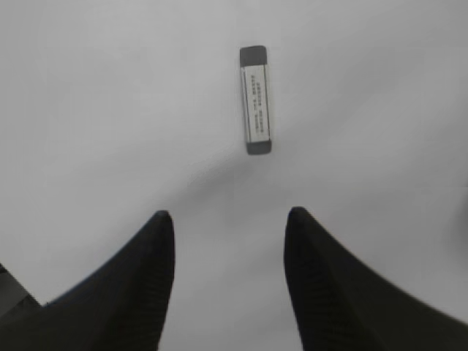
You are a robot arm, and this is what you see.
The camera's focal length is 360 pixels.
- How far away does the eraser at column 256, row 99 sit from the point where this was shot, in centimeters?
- 20.5 cm
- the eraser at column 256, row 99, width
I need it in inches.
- 0.6 in
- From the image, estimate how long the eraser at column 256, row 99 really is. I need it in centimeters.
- 6.2 cm
